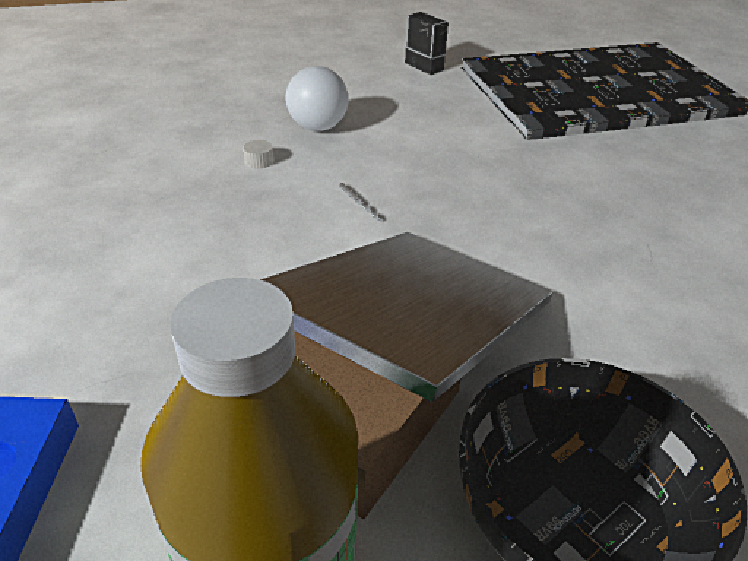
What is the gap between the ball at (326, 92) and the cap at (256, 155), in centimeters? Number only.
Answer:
4.0
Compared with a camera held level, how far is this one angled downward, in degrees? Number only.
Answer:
40
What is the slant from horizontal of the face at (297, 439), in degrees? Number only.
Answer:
61
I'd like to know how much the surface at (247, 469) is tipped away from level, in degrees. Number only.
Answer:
61
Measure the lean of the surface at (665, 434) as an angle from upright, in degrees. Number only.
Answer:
22
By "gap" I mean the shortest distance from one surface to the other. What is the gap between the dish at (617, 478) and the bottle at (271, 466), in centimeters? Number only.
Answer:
5.3
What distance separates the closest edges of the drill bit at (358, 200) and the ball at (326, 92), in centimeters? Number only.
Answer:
7.9
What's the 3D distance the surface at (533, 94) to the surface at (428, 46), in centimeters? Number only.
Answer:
12.4
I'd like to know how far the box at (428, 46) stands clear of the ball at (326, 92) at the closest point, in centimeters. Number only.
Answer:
14.0
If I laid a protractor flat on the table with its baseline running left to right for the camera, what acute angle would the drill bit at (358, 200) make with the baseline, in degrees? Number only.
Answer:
56
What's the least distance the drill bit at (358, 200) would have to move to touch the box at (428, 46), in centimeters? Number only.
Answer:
24.1
